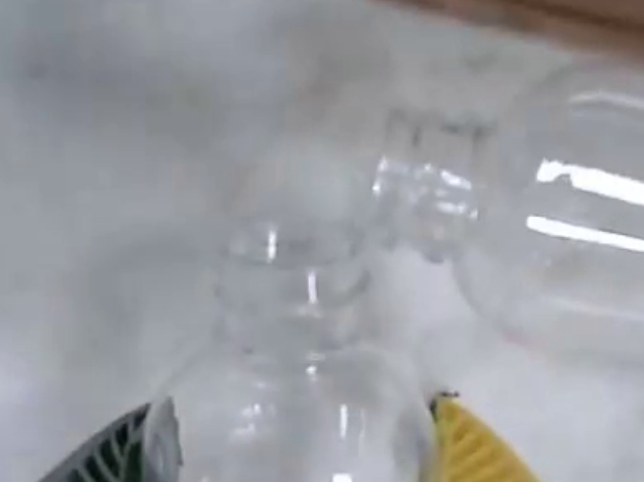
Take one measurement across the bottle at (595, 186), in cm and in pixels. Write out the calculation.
Actual size ≈ 4.9 cm
Opposite edges: (567, 352), (615, 68)
Size in pixels = √((615 - 567)² + (352 - 68)²) = 288 px
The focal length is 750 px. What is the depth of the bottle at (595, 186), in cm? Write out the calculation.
Depth = focal length · actual size / size in pixels = 750 · 4.9 / 288 = 12.8 cm
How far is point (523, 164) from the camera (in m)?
0.12
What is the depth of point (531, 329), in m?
0.14
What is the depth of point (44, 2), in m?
0.12
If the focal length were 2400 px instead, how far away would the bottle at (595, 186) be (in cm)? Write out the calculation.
Depth = focal length · actual size / size in pixels = 2400 · 4.9 / 288 = 40.8 cm
